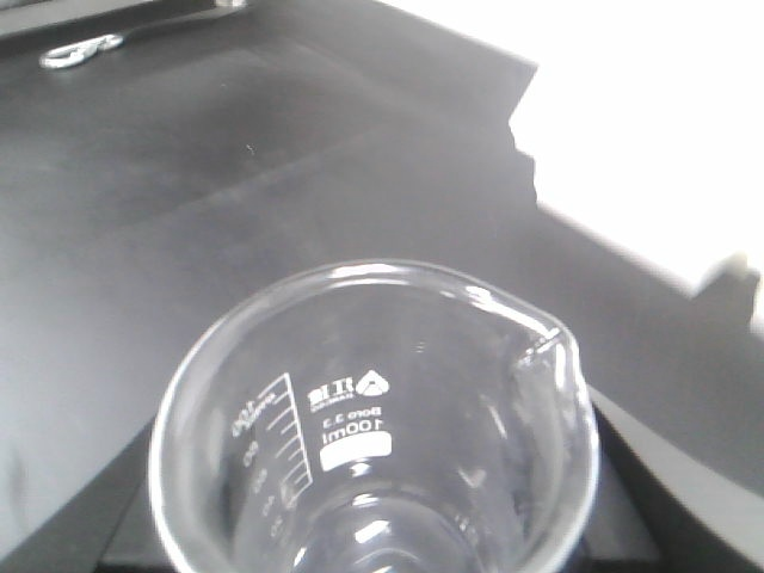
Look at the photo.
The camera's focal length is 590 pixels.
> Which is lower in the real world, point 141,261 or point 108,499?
point 141,261
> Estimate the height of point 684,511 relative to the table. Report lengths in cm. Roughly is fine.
19
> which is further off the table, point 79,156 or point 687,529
point 687,529
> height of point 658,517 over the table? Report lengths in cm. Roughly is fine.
19
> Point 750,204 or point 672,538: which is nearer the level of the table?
point 750,204
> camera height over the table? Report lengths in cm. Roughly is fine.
26
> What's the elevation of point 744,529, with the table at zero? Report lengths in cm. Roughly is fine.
20
